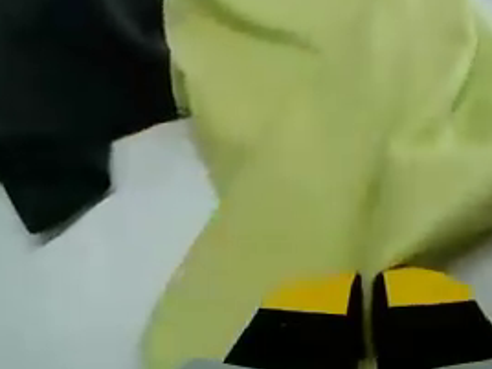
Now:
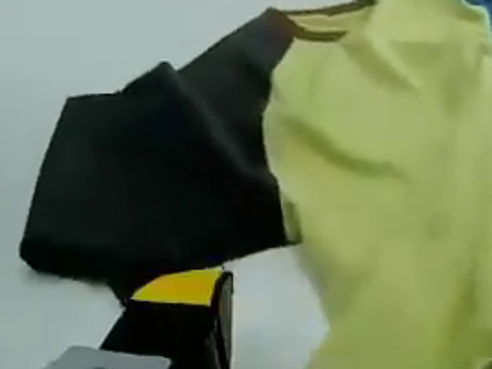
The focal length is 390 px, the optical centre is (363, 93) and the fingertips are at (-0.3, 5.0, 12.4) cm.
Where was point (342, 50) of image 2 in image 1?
out of view
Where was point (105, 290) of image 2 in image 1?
out of view
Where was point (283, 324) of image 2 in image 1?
[168, 201]
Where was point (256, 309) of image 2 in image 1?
[141, 189]
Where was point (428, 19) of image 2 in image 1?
out of view
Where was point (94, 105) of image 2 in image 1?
out of view
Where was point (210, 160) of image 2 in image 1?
[108, 39]
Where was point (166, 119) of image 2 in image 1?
[68, 0]
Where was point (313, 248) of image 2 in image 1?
[204, 121]
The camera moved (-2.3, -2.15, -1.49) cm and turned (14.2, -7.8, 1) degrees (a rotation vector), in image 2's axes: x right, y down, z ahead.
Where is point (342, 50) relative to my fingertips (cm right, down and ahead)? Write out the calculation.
In image 1: out of view, so can't triangulate
Depth by eye ≈ 29.9 cm
Right of the camera = (x − centre x) × depth ÷ focal length = (342 − 363) × 29.9 ÷ 390 = -1.6 cm
Down from the camera = (y − centre y) × depth ÷ focal length = (50 − 93) × 29.9 ÷ 390 = -3.3 cm
Offset = (right, down, depth) − fingertips = (-1.6, -3.3, 29.9) − (-0.3, 5.0, 12.4) = (-1.3, -8.3, 17.5) cm
Is that point where the fingertips would close? no
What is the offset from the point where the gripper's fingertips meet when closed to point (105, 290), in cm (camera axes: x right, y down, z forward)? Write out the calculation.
In image 1: out of view, so can't triangulate
Depth by eye ≈ 13.1 cm
Right of the camera ≈ -11.7 cm
Down from the camera ≈ 9.0 cm
Offset = (right, down, depth) − fingertips = (-11.7, 9.0, 13.1) − (-0.3, 5.0, 12.4) = (-11.4, 4.0, 0.7) cm
Is that point where the fingertips would close? no
